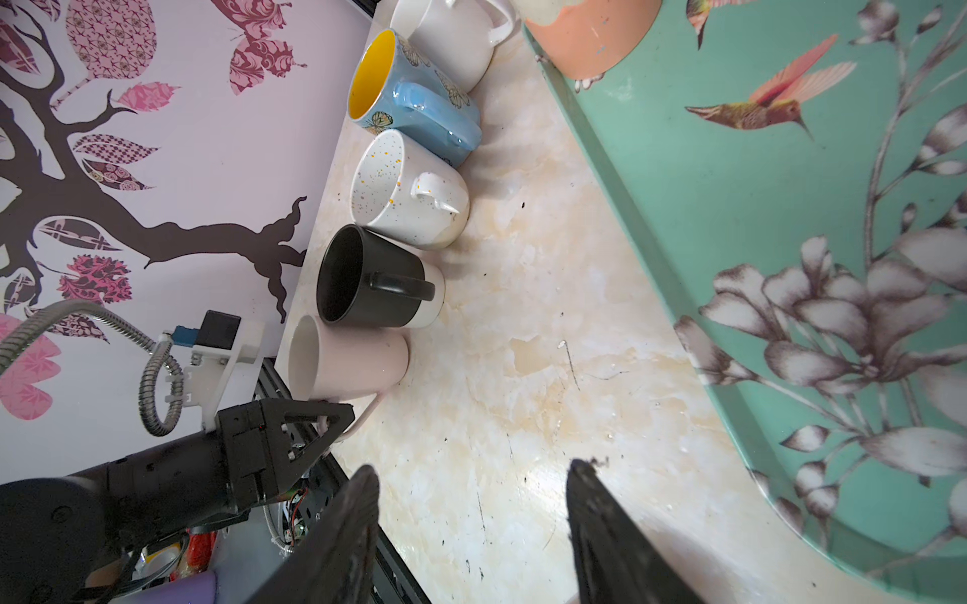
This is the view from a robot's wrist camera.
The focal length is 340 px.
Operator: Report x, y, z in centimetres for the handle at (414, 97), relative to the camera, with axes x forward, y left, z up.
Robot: 28.1, 4.5, 14.7
